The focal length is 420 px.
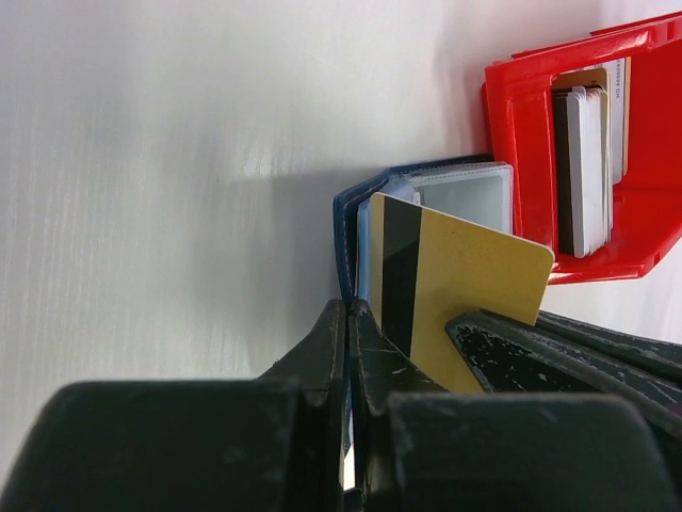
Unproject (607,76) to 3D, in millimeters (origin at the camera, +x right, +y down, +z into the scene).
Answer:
(128, -88, 201)

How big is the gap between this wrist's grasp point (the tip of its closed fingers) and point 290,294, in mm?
43

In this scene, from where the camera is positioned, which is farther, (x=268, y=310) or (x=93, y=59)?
(x=268, y=310)

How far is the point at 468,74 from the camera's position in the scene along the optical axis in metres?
0.223

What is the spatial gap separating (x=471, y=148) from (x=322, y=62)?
105 millimetres

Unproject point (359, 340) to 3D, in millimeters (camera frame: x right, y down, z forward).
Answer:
(3, 21, 102)

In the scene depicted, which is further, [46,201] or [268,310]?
[268,310]

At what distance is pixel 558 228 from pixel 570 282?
0.030 metres

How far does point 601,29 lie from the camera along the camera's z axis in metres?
0.287

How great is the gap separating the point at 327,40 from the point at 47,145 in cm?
11.0

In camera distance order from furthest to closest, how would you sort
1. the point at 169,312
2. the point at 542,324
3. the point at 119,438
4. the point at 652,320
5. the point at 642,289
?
the point at 652,320 → the point at 642,289 → the point at 169,312 → the point at 542,324 → the point at 119,438

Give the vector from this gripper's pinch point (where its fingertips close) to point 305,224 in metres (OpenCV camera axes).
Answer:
(-0.019, -0.033, 0.033)

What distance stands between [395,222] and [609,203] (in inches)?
6.55

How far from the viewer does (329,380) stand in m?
0.079

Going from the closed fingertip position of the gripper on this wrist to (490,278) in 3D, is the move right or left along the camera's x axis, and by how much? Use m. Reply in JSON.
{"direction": "right", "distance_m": 0.037}

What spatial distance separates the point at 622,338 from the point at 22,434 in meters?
0.182

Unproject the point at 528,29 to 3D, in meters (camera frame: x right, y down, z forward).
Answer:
(0.108, -0.135, 0.244)

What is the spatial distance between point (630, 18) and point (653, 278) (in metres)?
0.270

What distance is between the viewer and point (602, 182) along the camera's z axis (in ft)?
0.715

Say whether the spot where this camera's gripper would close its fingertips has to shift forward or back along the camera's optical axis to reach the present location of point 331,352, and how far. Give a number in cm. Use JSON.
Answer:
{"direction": "back", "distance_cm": 5.5}

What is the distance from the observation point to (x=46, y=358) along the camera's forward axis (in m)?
0.134

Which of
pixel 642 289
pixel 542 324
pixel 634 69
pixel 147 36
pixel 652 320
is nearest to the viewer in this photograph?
pixel 542 324

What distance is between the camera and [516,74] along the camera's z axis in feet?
0.628

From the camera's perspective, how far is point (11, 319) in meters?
0.127

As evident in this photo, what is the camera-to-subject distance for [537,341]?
0.103 m

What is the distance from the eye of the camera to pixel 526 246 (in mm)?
103

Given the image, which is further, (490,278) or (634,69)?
(634,69)
